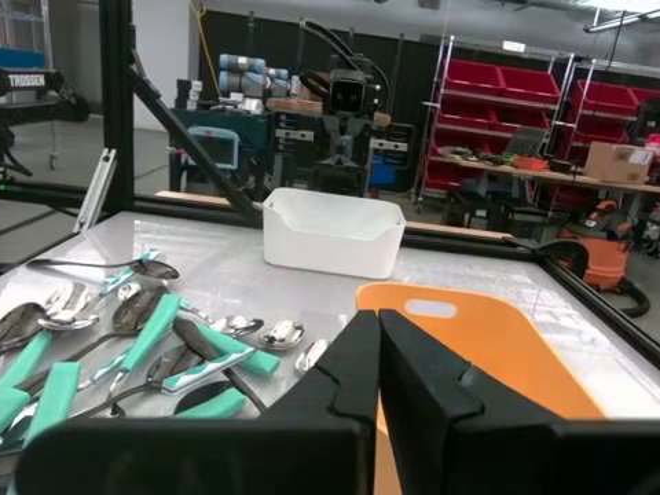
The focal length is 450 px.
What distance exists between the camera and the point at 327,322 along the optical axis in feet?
1.585

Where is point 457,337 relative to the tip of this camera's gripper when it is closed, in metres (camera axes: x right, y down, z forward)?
(0.106, 0.064, 0.298)

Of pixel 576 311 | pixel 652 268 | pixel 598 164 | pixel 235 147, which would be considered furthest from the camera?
pixel 652 268

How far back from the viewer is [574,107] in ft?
14.183

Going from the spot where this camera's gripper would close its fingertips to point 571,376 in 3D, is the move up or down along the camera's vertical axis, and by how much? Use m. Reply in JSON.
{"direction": "down", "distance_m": 0.067}

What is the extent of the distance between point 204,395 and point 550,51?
493.4 cm

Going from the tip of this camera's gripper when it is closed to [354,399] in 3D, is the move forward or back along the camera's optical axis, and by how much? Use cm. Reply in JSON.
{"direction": "back", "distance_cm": 4.7}

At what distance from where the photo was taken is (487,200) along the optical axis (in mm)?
3025

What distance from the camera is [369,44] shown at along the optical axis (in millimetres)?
4341

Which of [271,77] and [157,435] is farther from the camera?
[271,77]

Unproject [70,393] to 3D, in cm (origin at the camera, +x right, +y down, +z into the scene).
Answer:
(-17.2, 9.7, 29.2)

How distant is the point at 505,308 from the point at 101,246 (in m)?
0.508

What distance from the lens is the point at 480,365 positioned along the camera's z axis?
40.3 centimetres

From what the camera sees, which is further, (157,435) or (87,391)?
(87,391)

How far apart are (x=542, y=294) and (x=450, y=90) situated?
4012 mm

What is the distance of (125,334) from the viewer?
40.1 cm

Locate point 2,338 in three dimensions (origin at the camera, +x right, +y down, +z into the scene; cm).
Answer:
(-27.0, 7.5, 36.2)

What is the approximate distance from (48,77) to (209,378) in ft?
2.509

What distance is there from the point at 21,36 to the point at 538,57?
15.703 feet

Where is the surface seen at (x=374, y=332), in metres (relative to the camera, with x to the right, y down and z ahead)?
(0.009, 0.017, 0.090)

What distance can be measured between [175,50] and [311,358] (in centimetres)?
478.7

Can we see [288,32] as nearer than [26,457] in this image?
No

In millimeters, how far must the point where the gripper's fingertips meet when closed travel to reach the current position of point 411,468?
38

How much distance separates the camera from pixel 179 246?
63.5 cm

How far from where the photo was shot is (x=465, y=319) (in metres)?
0.402

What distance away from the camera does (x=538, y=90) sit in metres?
4.225

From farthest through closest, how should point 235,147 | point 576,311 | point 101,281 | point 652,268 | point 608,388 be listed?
1. point 652,268
2. point 235,147
3. point 576,311
4. point 101,281
5. point 608,388
